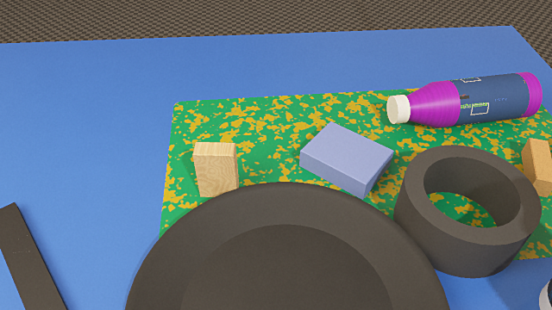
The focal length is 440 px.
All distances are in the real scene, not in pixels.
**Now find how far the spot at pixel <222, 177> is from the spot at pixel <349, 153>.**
12.5 centimetres

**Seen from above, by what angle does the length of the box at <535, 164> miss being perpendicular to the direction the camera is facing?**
74°

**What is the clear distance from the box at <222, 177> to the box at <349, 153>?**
6.4 centimetres

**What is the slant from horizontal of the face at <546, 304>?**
90°

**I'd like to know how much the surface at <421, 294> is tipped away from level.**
24°

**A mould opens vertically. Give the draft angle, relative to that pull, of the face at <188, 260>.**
68°

